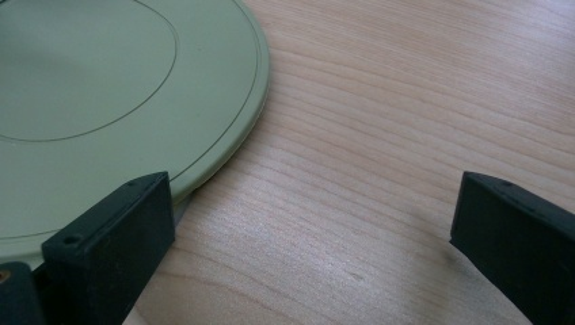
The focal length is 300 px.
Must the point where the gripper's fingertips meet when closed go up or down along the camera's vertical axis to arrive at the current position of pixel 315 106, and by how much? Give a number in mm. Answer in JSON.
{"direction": "up", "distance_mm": 31}

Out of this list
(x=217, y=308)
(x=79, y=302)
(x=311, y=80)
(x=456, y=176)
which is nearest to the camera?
(x=79, y=302)

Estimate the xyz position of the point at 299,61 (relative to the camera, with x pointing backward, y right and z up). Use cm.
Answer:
(-14.2, 0.6, 4.8)

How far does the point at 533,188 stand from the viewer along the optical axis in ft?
0.358

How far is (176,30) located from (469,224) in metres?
0.128

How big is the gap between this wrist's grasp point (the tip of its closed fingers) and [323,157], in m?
0.010

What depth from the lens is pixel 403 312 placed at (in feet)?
0.292

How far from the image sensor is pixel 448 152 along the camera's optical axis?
117 millimetres

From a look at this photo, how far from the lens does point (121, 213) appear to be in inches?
2.38

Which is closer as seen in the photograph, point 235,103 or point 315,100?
point 235,103

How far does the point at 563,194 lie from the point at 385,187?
0.065 m

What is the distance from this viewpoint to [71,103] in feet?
0.329

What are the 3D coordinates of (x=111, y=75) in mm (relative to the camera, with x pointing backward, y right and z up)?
(-107, -64, 32)

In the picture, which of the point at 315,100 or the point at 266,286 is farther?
the point at 315,100

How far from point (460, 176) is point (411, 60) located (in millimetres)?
64

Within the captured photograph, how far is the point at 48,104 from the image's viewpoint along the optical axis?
0.328ft

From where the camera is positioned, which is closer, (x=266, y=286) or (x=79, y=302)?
(x=79, y=302)

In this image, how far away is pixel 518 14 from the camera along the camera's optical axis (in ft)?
0.536

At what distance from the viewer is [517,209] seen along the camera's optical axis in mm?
63

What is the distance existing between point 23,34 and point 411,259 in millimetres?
173

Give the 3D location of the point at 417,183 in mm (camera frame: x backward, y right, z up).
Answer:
(-110, 49, -8)

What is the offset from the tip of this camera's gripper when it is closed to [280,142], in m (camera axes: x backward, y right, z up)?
(-0.006, -0.012, 0.014)

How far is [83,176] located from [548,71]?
0.199m

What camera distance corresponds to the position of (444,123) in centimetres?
12.4

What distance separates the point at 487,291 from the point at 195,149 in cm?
10.1

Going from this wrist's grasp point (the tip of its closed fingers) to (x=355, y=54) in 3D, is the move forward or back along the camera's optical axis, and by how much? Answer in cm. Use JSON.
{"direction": "forward", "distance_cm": 3.2}

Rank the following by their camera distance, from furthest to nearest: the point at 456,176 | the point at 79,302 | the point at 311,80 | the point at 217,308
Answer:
the point at 311,80, the point at 456,176, the point at 217,308, the point at 79,302
